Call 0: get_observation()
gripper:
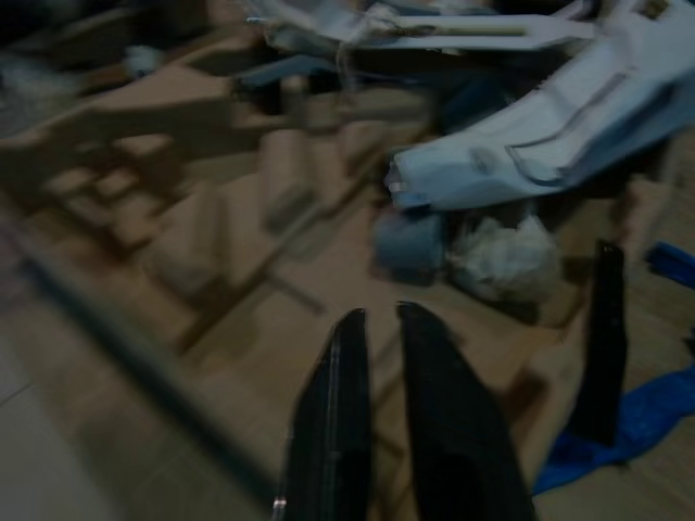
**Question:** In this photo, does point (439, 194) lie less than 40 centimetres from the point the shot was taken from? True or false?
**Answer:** True

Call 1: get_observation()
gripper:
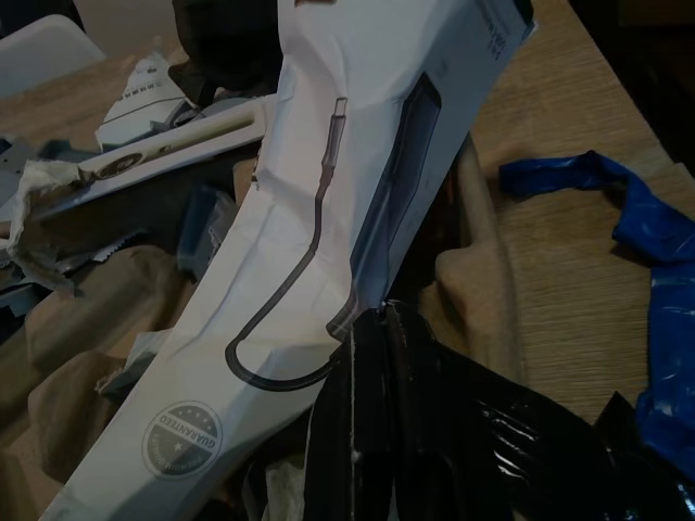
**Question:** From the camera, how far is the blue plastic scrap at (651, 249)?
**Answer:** Approx. 15.3 centimetres

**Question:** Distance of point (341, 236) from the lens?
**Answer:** Approx. 11.4 centimetres

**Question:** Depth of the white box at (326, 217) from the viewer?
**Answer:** Approx. 11.9 centimetres

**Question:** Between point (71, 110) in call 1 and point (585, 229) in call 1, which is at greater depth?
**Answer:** Point (71, 110) in call 1

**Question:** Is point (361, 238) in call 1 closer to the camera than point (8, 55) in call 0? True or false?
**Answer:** True

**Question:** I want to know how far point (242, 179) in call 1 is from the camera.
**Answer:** Approx. 20.5 centimetres

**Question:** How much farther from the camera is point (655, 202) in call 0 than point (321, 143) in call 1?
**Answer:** 7.8 centimetres

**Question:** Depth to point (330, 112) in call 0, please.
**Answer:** Approx. 30.3 centimetres

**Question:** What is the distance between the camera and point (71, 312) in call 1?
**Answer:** Approx. 19.3 centimetres

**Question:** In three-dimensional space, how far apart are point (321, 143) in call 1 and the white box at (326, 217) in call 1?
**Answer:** Approx. 2.2 centimetres

